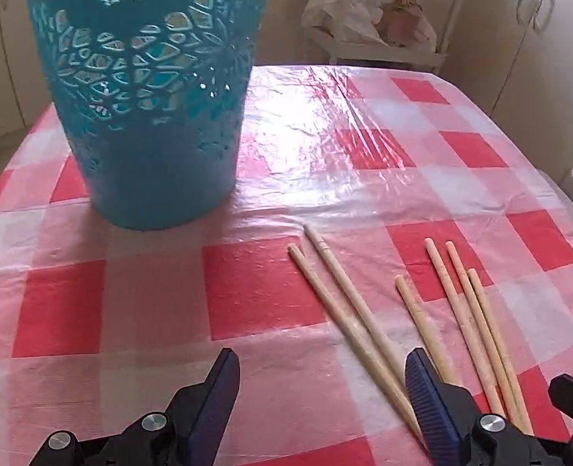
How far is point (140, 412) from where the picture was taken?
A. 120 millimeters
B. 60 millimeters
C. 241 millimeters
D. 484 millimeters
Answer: A
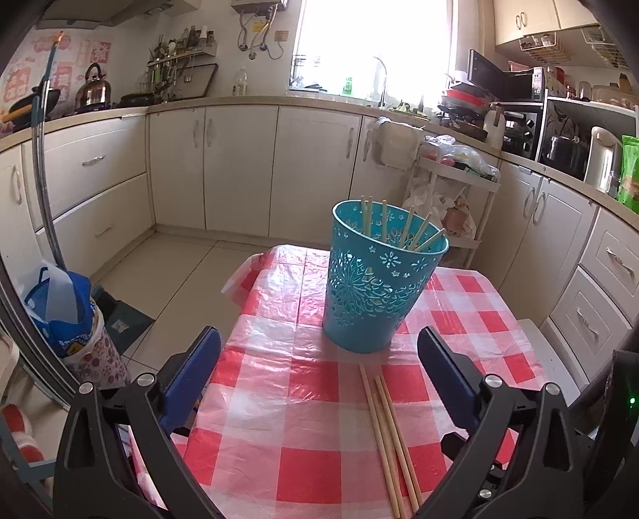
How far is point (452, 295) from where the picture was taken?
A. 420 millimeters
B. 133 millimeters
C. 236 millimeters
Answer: A
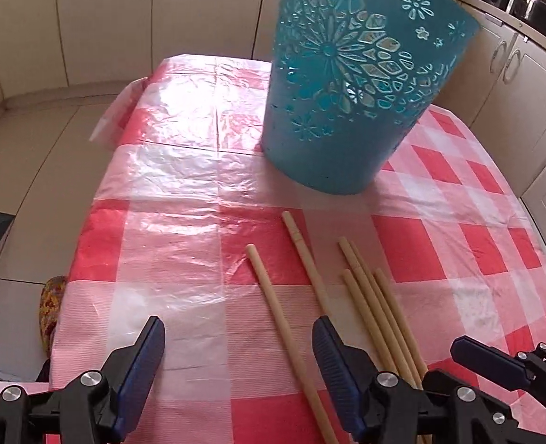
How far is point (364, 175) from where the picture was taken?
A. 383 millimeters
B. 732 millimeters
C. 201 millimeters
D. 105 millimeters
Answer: C
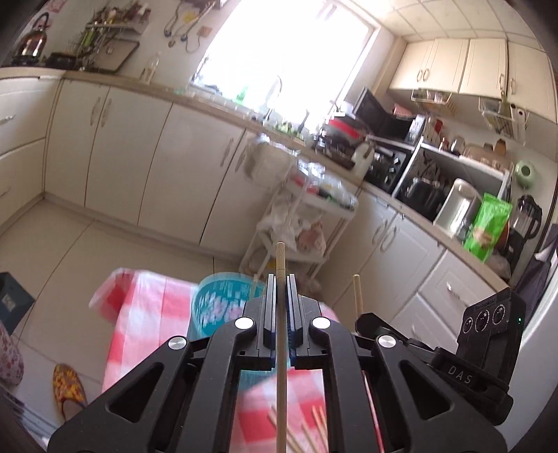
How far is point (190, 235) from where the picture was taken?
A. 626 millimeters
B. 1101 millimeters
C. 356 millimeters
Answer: B
